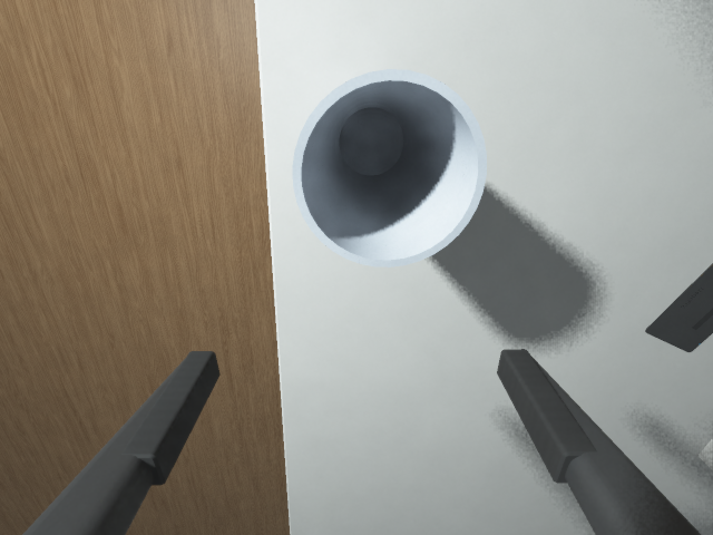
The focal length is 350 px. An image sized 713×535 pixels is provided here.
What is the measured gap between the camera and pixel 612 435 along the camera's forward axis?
345 millimetres

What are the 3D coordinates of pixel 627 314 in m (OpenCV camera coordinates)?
(0.220, 0.038, 0.282)

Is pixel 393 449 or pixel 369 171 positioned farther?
pixel 393 449

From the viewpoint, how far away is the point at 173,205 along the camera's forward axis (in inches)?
39.13

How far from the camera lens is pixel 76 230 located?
40.18 inches

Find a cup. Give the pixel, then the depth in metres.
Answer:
(389,167), 0.223 metres

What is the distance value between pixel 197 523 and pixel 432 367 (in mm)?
1976

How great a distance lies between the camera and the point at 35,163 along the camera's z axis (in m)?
0.94

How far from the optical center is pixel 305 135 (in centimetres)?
11.2

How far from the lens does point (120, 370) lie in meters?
1.25

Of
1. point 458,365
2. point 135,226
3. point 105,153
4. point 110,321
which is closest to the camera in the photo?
point 458,365

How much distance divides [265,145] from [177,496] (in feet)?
6.30

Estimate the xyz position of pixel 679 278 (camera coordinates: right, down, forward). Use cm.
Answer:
(24.9, 0.8, 26.8)

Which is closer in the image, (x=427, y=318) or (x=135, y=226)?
(x=427, y=318)

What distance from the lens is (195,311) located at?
1.15 metres

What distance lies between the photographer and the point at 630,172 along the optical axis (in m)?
0.23

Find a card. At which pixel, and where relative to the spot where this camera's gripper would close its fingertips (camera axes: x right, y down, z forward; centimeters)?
[687, 315], offset (26.9, 1.3, 18.4)

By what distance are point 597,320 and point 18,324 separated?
1598 millimetres

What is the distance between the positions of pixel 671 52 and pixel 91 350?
1556 mm
